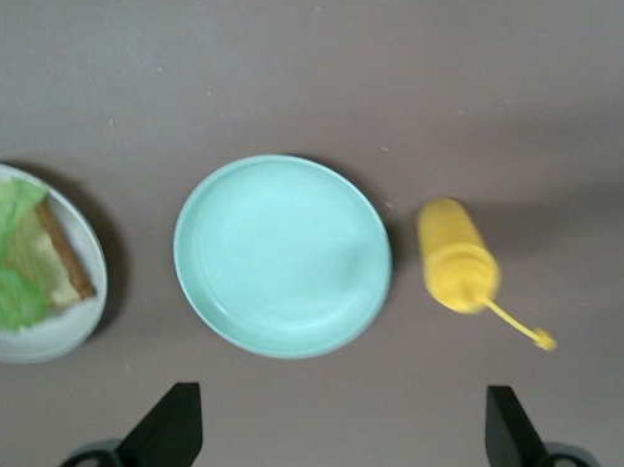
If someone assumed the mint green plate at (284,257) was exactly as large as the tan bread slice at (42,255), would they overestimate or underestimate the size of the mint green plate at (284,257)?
Underestimate.
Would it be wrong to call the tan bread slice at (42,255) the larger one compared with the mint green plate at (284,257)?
Yes.
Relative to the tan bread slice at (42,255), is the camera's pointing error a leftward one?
No.
